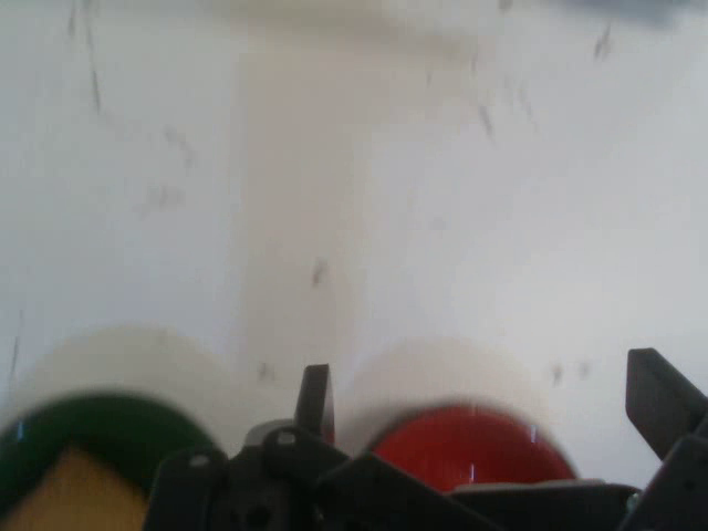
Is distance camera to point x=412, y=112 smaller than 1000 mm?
yes

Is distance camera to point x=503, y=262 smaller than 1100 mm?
yes

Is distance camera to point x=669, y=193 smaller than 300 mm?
no

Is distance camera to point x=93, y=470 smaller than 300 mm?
no

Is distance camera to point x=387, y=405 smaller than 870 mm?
yes

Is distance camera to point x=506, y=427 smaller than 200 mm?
no

